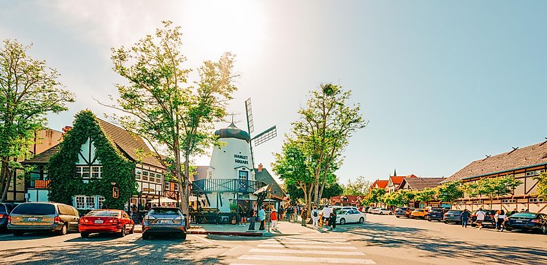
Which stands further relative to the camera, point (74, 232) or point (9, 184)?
point (9, 184)

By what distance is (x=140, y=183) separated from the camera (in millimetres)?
33250

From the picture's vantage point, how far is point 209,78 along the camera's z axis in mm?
25297

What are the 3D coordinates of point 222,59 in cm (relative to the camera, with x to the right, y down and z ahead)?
(-334, -473, 2544)

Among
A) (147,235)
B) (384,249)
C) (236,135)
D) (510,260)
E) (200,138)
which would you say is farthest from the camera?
(236,135)

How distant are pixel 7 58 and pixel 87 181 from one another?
34.0 ft

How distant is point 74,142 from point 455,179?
48.8 m

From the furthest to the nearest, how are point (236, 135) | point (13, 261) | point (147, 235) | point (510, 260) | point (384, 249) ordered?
point (236, 135) > point (147, 235) > point (384, 249) > point (510, 260) > point (13, 261)

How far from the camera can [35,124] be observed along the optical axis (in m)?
28.1

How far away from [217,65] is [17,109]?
14766mm

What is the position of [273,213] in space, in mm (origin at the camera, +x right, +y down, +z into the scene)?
(0, 4933, 23766)

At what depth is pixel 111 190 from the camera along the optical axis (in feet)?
96.9

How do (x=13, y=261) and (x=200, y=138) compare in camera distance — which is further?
(x=200, y=138)

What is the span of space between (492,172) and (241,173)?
29.8 m

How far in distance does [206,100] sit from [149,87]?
12.1 ft

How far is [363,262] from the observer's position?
1120 centimetres

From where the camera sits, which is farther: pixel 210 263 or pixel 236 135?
pixel 236 135

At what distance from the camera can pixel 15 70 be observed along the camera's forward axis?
2766 centimetres

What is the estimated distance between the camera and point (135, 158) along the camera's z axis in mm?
31828

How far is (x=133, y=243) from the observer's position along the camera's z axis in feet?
49.3

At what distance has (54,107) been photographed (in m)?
29.1

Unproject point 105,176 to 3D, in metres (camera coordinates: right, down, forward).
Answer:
(-12.92, 3.38, 29.92)

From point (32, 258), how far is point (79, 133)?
882 inches
